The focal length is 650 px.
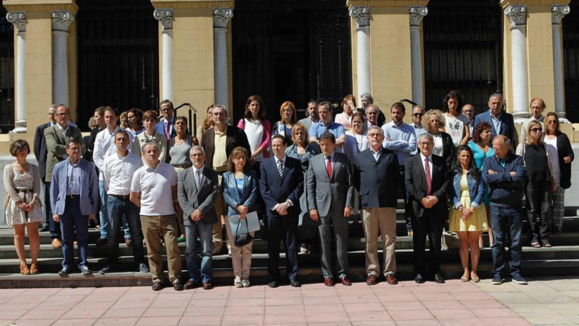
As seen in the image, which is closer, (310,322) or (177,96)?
(310,322)

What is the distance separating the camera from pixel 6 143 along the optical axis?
46.6 feet

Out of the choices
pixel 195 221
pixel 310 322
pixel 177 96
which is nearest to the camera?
pixel 310 322

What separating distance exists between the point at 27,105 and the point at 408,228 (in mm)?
9020

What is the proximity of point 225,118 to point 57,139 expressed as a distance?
113 inches

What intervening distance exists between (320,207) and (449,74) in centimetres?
823

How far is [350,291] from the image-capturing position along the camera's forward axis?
843 cm

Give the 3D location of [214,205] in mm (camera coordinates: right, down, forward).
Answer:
(-1022, 586, 8953)

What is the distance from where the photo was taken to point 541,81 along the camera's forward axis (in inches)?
573

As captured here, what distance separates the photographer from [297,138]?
30.3 ft

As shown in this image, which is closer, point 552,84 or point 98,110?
point 98,110

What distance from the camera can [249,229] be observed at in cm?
874

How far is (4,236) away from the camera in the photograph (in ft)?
33.9

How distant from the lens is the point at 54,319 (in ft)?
24.1

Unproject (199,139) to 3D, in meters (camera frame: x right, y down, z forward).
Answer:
(-1.40, -0.36, 10.14)

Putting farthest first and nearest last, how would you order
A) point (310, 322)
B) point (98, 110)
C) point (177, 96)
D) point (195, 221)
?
point (177, 96), point (98, 110), point (195, 221), point (310, 322)

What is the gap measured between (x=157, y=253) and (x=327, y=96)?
296 inches

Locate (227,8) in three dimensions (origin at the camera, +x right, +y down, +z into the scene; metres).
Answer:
(-1.36, -3.41, 14.47)

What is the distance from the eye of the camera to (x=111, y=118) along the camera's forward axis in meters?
10.1

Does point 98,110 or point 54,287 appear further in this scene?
point 98,110

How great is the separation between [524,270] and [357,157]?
2.84 m

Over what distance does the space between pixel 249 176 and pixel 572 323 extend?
435 cm

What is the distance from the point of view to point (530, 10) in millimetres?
14719
